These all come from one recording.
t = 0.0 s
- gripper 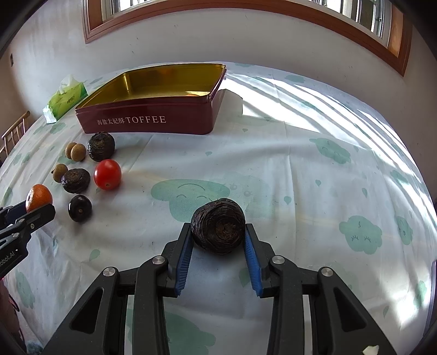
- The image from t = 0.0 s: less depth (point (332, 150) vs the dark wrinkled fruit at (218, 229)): the dark wrinkled fruit at (218, 229)
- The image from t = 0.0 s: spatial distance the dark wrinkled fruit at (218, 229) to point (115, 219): 9.7 cm
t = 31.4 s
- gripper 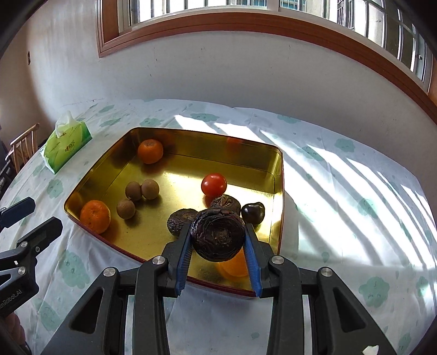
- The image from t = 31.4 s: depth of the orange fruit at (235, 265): 13.3 cm
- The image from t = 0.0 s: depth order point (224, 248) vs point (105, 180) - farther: point (105, 180)
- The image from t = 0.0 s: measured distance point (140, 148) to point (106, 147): 4.4 cm
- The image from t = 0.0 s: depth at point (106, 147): 16.6 cm
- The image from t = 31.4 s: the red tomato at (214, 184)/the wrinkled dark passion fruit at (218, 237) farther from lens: the red tomato
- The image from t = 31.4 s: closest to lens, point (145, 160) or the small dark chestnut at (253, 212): the small dark chestnut at (253, 212)
